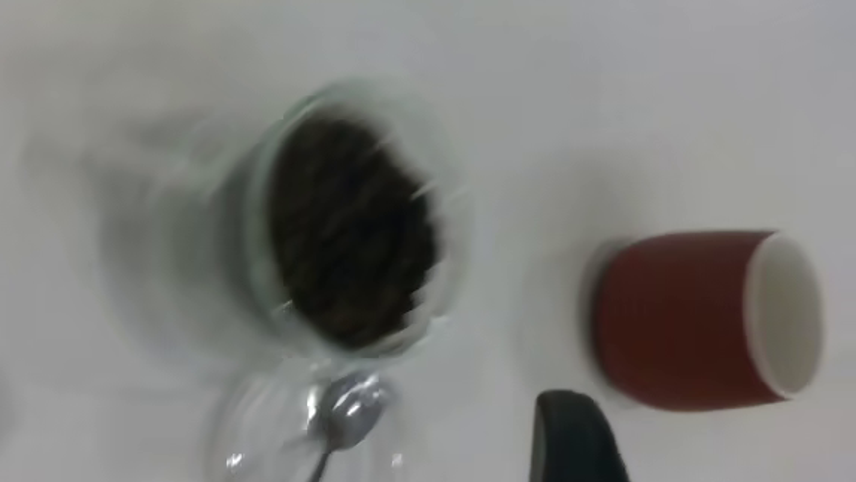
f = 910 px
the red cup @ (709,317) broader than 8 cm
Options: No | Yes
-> Yes
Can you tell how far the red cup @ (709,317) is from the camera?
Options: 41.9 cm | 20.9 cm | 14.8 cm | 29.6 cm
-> 41.9 cm
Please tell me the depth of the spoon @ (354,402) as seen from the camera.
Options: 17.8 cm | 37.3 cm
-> 37.3 cm
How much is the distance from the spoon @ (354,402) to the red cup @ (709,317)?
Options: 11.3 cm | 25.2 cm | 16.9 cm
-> 16.9 cm
